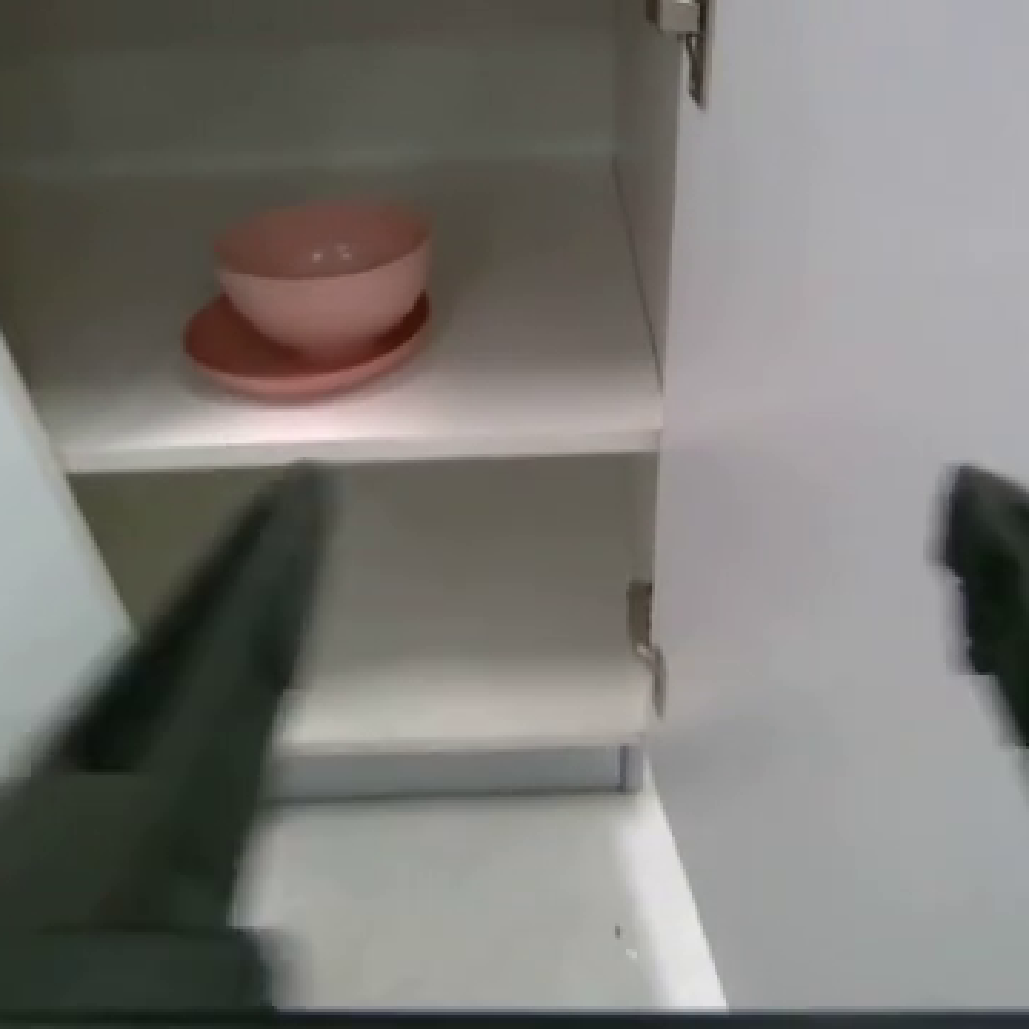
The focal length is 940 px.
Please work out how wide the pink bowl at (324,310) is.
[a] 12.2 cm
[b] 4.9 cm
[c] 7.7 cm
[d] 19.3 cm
[a]
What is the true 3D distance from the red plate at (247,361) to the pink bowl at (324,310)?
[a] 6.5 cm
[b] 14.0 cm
[a]
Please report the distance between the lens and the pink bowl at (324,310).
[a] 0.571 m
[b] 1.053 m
[a]
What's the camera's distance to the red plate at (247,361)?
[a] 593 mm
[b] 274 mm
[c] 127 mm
[a]
